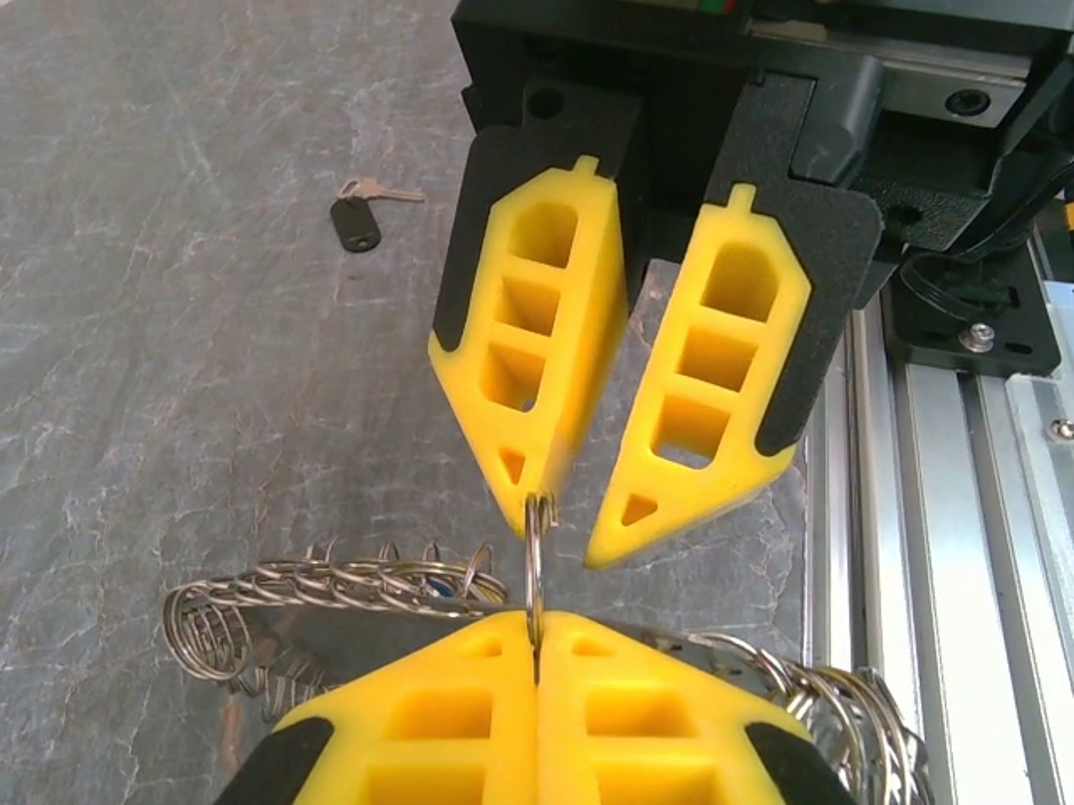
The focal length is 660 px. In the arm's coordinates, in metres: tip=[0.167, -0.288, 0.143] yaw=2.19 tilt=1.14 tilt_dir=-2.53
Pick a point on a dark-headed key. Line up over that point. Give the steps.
Dark-headed key: at (356, 220)
Where the gripper would land: (545, 802)
Error right in the image ≈ -0.102 m
Error up in the image ≈ 0.285 m
Image right, in the arm's axes = (cos(yaw), sin(yaw)) = (cos(2.19), sin(2.19)) = (-0.580, 0.814)
Image up, in the arm's axes = (-sin(yaw), cos(yaw)) = (-0.814, -0.580)
Move = error right × image right + error up × image up = -0.102 × (-0.580, 0.814) + 0.285 × (-0.814, -0.580) = (-0.173, -0.248) m
Goal = tip + move = (0.167, -0.288) + (-0.173, -0.248) = (-0.006, -0.536) m
Distance to move = √((-0.173)² + (-0.248)²) = 0.302 m
Lined up to begin with (within 0.02 m)? 0.302 ≥ 0.02, so no
